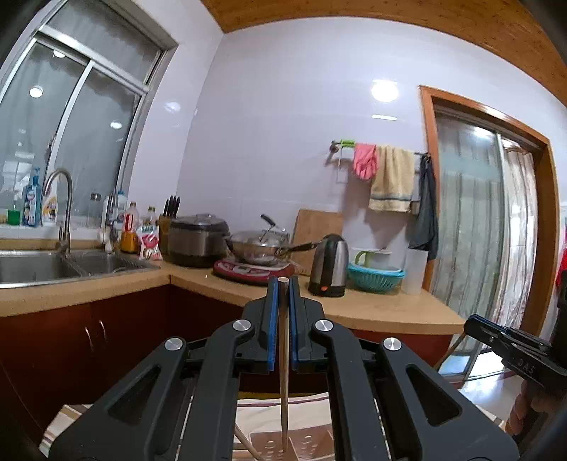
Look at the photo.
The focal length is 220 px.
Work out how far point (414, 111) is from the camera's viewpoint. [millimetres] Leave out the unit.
1059
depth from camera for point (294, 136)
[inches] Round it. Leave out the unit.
50
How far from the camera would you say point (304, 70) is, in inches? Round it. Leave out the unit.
50
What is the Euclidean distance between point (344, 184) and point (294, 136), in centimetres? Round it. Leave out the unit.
43
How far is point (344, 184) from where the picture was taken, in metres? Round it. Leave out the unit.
1.17
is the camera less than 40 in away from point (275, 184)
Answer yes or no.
No.
